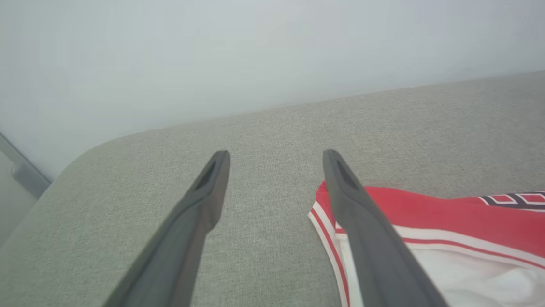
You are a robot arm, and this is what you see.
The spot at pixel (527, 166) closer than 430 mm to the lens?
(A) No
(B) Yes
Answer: (B) Yes
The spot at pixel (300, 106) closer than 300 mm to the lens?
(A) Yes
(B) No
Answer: (B) No
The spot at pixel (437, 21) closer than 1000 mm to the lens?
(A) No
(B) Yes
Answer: (B) Yes
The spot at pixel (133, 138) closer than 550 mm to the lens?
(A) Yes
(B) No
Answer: (A) Yes
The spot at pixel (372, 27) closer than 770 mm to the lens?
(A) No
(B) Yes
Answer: (B) Yes
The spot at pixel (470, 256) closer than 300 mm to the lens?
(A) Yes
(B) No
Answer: (A) Yes
